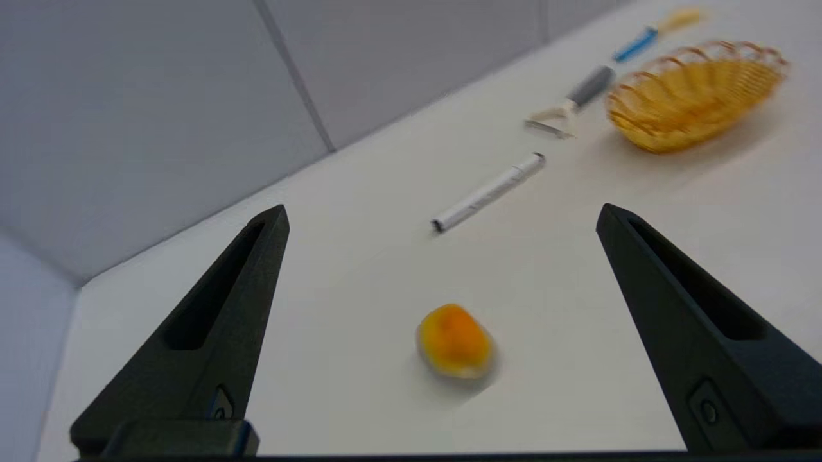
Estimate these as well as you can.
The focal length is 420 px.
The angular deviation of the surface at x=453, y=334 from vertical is 79 degrees.
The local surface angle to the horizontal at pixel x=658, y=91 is 48 degrees.
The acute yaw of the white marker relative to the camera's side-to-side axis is 31 degrees.
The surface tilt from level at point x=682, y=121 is 5 degrees.
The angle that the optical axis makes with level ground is 42 degrees.
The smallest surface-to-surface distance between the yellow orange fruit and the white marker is 13.0 cm.
